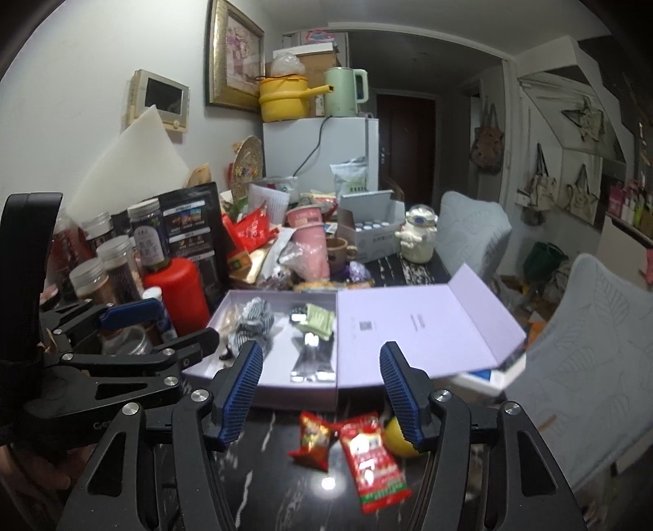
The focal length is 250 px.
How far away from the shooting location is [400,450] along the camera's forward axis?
229mm

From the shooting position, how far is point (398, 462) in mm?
240

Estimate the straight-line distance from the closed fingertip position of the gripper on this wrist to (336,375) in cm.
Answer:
19.7

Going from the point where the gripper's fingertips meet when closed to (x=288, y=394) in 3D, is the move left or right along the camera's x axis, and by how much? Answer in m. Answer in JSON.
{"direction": "left", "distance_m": 0.044}

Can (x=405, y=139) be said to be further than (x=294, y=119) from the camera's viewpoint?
Yes

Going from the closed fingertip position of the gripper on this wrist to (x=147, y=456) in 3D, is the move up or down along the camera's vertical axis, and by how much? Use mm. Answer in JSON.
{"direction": "down", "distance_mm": 21}

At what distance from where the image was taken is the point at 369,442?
0.262 m

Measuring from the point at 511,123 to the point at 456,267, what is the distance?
5.177 feet

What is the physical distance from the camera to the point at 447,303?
15.92 inches

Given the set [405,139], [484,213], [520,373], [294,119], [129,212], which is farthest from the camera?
[405,139]

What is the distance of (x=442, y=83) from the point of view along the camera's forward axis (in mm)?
2164

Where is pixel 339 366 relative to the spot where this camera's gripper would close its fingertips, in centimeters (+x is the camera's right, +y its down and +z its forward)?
(2.3, 7.8, 18.8)

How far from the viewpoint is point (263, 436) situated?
0.920 feet

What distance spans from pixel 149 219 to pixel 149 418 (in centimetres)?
36.2

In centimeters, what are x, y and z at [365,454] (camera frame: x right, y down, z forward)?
(5.3, 21.3, 24.9)

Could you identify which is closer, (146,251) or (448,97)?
(146,251)

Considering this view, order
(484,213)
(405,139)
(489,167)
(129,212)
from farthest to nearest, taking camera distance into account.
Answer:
(405,139) → (489,167) → (484,213) → (129,212)

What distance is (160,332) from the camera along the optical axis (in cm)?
34.3

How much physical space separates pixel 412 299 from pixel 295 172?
2.767 ft

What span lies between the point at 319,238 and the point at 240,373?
1.604 feet

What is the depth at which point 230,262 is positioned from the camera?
499 mm

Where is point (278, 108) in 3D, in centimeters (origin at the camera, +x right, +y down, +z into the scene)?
(-17.9, -71.8, 87.9)

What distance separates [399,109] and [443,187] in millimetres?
1368

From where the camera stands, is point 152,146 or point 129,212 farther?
point 152,146

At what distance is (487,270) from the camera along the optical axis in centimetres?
50.1

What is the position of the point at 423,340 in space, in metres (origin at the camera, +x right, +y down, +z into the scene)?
(0.147, 0.089, 0.336)

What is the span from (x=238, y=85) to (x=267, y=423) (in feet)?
3.559
